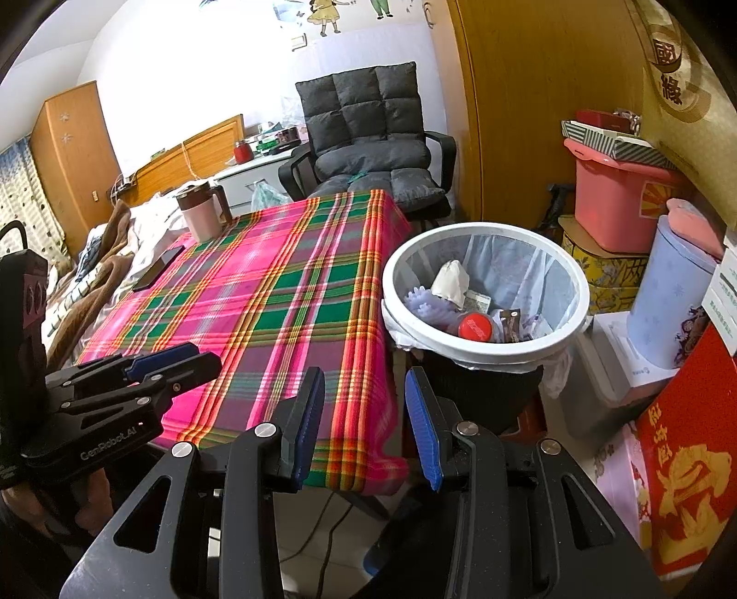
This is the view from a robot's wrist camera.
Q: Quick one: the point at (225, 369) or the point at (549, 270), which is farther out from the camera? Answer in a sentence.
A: Of the point at (549, 270) and the point at (225, 369), the more distant from the viewpoint is the point at (549, 270).
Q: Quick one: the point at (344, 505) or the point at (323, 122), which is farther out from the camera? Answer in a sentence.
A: Of the point at (323, 122) and the point at (344, 505), the more distant from the viewpoint is the point at (323, 122).
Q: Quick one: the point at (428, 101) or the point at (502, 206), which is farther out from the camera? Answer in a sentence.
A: Of the point at (502, 206) and the point at (428, 101), the more distant from the viewpoint is the point at (428, 101).
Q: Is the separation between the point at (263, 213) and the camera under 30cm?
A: No
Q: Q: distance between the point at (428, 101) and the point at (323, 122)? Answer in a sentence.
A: distance from the point at (428, 101) to the point at (323, 122) is roughly 60.9cm
